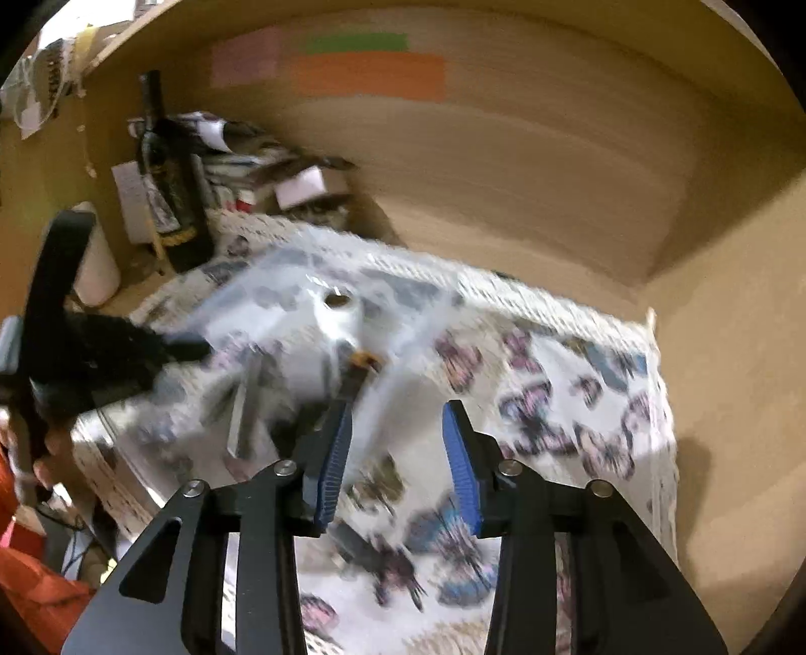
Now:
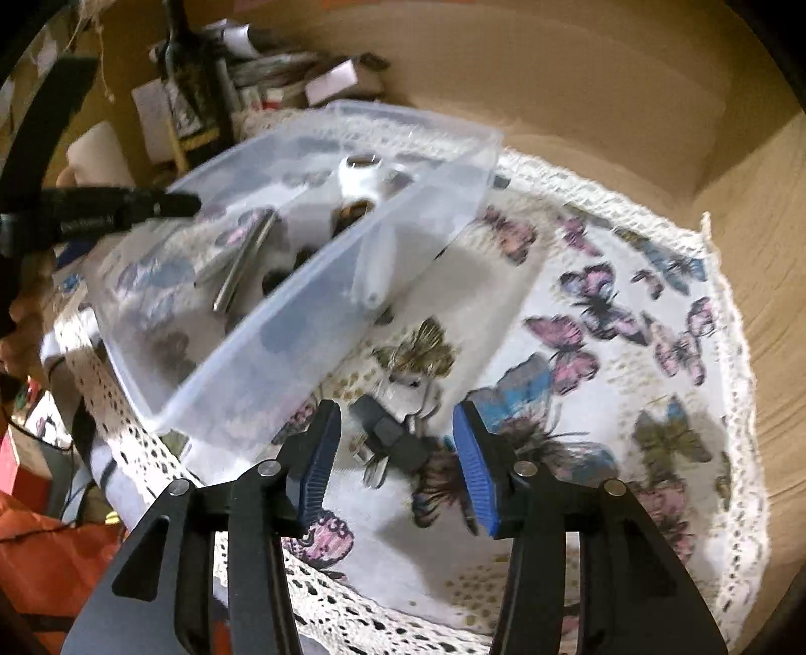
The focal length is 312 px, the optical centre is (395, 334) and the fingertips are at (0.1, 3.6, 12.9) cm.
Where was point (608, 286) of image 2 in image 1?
[544, 405]
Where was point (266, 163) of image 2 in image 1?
[245, 285]
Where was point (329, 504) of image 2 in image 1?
[316, 590]
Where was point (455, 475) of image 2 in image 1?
[406, 573]
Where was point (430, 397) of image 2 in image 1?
[386, 520]
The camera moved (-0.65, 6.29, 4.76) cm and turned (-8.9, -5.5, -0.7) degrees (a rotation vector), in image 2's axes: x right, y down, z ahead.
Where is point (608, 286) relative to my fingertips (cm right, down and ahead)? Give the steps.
Match in image 1: (544, 405)
Lens distortion: too large to triangulate
Depth ≈ 19.8 cm
Right of the camera ≈ 16.5 cm
Down from the camera ≈ -3.7 cm
Offset = (right, down, depth) - fingertips = (16.5, -3.7, 19.8) - (0.1, 3.6, 12.9) = (16.4, -7.3, 6.9) cm
Would the fingertips close on that exact spot? no
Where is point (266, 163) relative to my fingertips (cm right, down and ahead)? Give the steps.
Match in image 1: (245, 285)
Lens distortion: too large to triangulate
Depth ≈ 22.9 cm
Right of the camera ≈ -11.4 cm
Down from the camera ≈ -15.2 cm
Offset = (right, down, depth) - fingertips = (-11.4, -15.2, 22.9) - (0.1, 3.6, 12.9) = (-11.5, -18.8, 10.0) cm
Would the fingertips close on that exact spot? no
